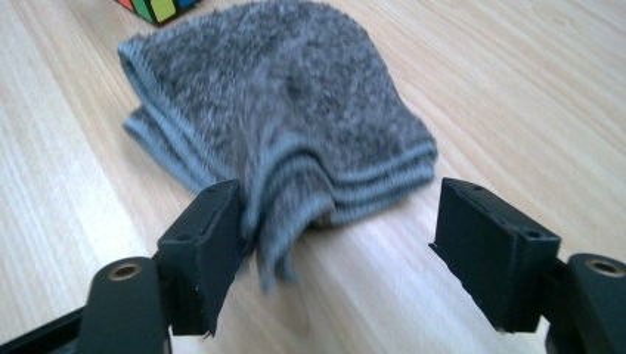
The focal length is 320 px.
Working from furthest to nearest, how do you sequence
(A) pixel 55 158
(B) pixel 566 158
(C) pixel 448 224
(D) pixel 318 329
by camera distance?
(B) pixel 566 158, (A) pixel 55 158, (D) pixel 318 329, (C) pixel 448 224

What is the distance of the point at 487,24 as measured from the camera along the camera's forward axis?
24.7 cm

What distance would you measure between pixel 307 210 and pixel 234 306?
0.064 meters

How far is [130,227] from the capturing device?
144 mm

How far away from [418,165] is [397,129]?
2.1cm

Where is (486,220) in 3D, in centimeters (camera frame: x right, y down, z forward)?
(4.1, 1.0, 7.5)

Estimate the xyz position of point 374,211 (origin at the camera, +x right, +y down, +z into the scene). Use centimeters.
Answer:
(3.1, 1.7, 16.0)

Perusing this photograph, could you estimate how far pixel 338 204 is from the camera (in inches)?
6.03

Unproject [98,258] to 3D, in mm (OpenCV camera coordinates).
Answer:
(-92, 35, 136)

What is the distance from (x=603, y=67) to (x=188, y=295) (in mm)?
312

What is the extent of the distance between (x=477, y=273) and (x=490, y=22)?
0.798 ft

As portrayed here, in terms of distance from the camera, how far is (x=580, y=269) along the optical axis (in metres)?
0.061

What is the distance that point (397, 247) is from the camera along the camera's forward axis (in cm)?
15.4

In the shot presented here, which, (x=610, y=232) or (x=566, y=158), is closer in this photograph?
(x=610, y=232)

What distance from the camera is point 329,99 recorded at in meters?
0.166

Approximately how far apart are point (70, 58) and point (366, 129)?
179mm

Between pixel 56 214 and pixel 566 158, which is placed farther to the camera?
pixel 566 158

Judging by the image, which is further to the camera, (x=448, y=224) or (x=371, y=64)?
(x=371, y=64)

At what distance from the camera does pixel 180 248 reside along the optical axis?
0.063m

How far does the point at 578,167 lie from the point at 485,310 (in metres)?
0.164

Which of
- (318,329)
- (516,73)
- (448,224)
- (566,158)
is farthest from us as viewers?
(516,73)

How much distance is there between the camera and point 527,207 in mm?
171

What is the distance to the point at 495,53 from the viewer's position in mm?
231
